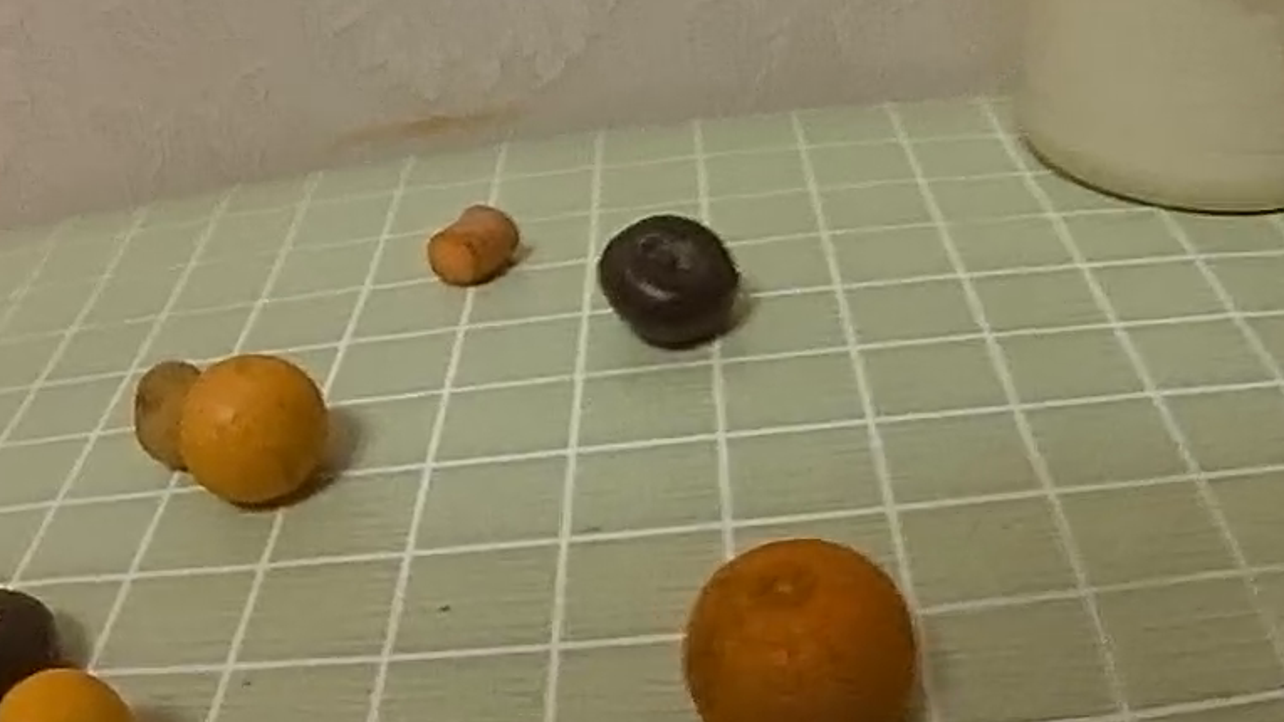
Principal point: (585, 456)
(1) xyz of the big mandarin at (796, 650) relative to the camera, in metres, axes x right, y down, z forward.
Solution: (0.033, 0.032, 0.213)
